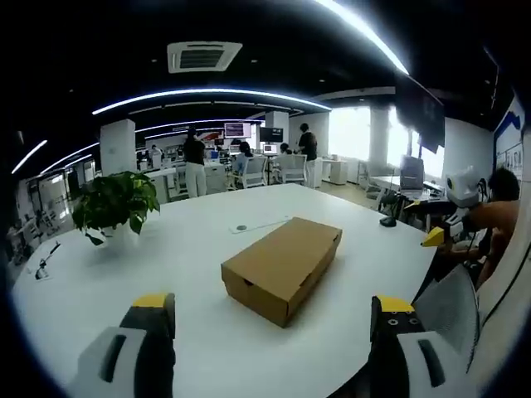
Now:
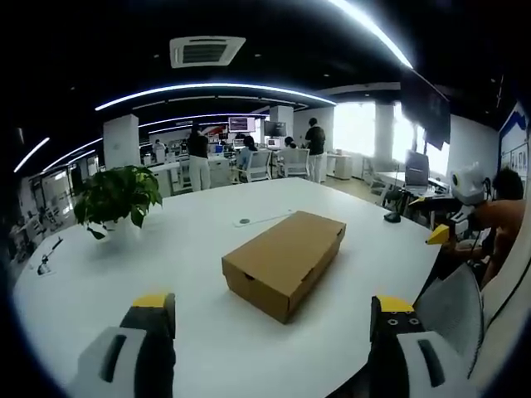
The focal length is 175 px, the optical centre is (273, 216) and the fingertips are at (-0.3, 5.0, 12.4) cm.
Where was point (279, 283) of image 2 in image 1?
[277, 288]
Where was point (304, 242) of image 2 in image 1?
[301, 248]
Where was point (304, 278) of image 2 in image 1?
[302, 283]
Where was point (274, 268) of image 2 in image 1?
[272, 273]
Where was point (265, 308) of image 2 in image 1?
[263, 313]
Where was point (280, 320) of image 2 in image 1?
[279, 324]
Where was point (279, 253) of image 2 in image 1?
[277, 259]
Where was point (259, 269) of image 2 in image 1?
[257, 275]
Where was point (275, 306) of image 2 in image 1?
[274, 311]
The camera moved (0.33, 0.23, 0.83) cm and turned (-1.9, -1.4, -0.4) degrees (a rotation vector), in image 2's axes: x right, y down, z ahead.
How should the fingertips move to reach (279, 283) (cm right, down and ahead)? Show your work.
Match in image 1: (277, 288)
Lens distortion: small
Without the rotation = (277, 288) rotated by (1.9, 1.4, 0.4) degrees = (281, 281)
Parallax in x = 281 - 279 = 2 px, too small to triangulate
Depth by eye: about 26.7 cm
Right of the camera: about 0.9 cm
Down from the camera: about 10.7 cm
From the fingertips = (right, down, depth) - fingertips = (0.9, 10.7, 26.7) - (-0.3, 5.0, 12.4) = (1.2, 5.7, 14.3) cm
Would closing now pinch that exact spot? no
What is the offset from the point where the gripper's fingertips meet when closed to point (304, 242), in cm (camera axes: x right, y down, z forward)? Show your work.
Match in image 1: (301, 248)
Lens distortion: small
Without the rotation = (301, 248) rotated by (1.9, 1.4, 0.4) degrees = (305, 242)
Parallax in x = 305 - 304 = 1 px, too small to triangulate
Depth by eye: about 37.5 cm
Right of the camera = (x - centre x) * depth / focal length = (304 - 273) * 37.5 / 175 = 6.6 cm
Down from the camera = (y - centre y) * depth / focal length = (242 - 216) * 37.5 / 175 = 5.6 cm
From the fingertips = (right, down, depth) - fingertips = (6.6, 5.6, 37.5) - (-0.3, 5.0, 12.4) = (6.9, 0.6, 25.1) cm
Would closing now pinch that exact spot? no
